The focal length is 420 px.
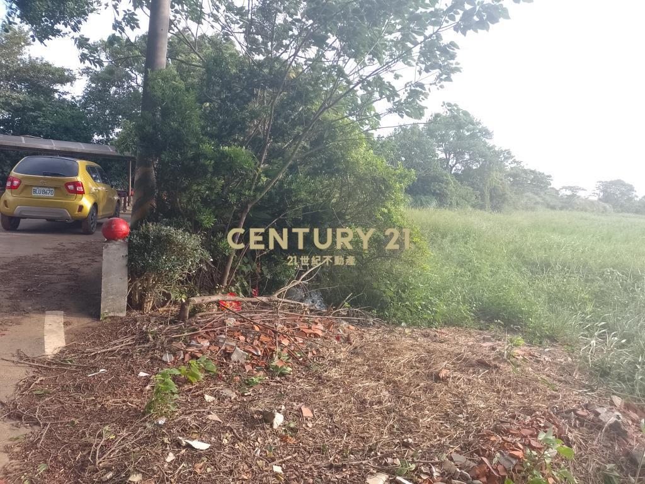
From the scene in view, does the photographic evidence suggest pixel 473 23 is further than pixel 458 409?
Yes

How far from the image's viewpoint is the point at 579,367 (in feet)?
13.9

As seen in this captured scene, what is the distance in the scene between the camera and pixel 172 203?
4.89 m

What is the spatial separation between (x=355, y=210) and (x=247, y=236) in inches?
59.1

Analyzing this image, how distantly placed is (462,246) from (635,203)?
1510 centimetres

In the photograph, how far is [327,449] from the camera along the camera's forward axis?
251 centimetres

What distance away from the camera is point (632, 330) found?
4.97 meters

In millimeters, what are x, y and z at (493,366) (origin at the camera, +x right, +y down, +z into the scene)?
(1560, 1135, 3865)

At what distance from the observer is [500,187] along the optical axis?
74.9ft

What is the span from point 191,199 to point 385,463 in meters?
3.43

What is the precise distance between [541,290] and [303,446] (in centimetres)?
557

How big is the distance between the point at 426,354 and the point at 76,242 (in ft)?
21.2

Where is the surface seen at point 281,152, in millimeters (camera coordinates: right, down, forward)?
(-517, -1135, 5395)

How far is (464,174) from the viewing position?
24594 millimetres

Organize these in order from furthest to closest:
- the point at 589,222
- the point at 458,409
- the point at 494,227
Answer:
the point at 589,222 > the point at 494,227 > the point at 458,409

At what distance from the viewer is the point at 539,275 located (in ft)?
24.6

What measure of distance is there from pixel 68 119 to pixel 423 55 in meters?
16.0

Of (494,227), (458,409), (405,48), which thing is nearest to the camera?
(458,409)

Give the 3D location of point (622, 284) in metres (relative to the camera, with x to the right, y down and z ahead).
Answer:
(4.81, 0.68, 6.81)

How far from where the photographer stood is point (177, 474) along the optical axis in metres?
2.20

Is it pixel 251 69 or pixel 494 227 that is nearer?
pixel 251 69

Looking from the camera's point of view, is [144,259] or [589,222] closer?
[144,259]

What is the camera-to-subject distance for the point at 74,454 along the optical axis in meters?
2.34
